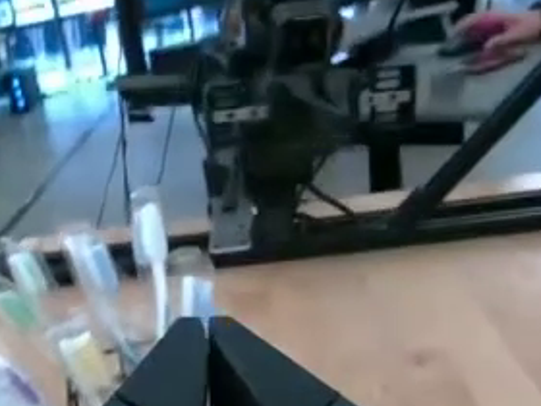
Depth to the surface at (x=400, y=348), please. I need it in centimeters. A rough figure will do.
56
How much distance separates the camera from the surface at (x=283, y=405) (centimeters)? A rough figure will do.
7
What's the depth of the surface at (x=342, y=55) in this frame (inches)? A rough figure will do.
23
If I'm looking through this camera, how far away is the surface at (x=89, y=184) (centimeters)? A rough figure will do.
382
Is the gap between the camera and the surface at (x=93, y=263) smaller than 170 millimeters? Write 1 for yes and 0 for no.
0
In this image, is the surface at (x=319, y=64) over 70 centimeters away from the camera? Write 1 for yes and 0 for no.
0
